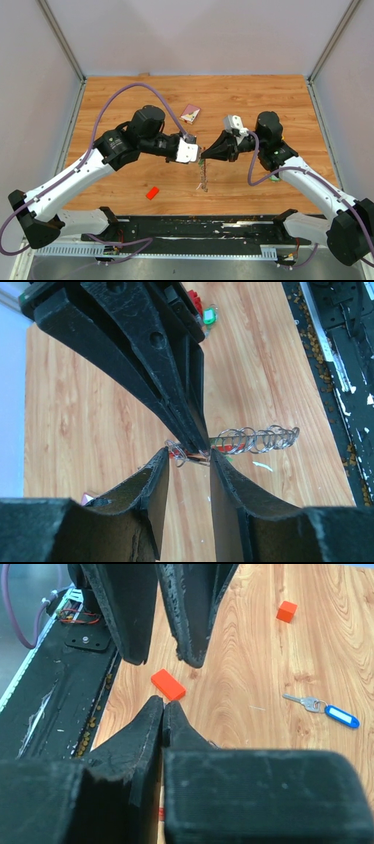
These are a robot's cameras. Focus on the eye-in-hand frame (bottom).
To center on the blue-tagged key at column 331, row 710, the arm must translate right.
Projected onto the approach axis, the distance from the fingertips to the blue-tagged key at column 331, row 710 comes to 6.0 inches.
